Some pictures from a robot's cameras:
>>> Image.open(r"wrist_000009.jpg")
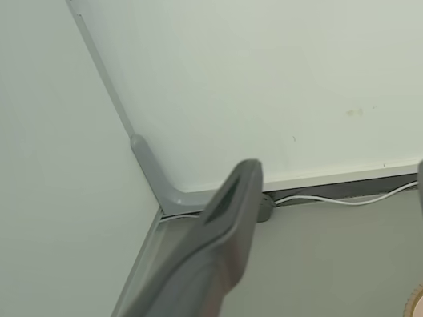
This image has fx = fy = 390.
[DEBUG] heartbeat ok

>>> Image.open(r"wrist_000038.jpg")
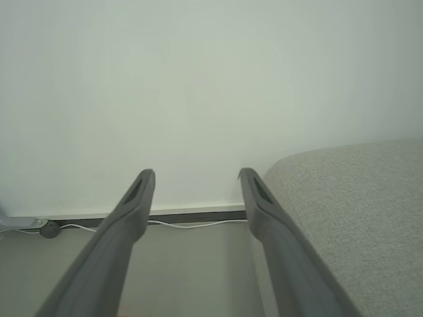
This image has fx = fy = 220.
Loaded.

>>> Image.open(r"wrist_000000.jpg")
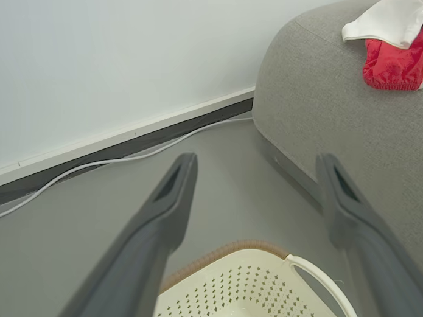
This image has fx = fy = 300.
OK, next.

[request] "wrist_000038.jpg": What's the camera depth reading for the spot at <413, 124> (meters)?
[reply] About 0.529 metres from the camera.
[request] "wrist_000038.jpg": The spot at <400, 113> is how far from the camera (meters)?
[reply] 0.514 metres.
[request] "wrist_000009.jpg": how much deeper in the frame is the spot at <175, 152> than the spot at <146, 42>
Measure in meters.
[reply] By about 0.110 metres.
